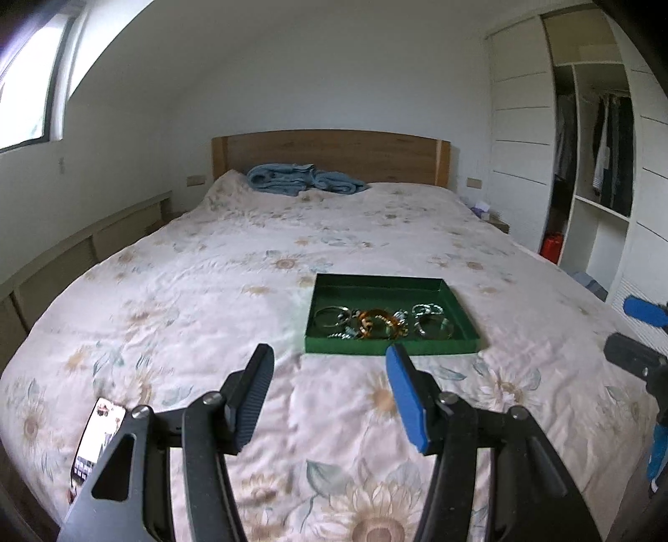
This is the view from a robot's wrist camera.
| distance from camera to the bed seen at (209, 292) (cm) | 54.4 |
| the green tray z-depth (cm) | 38.7 |
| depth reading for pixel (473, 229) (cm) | 109.6 |
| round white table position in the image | No round white table in this image. |
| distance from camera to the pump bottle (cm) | No pump bottle in this image. |
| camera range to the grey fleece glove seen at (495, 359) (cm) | Not in view. |
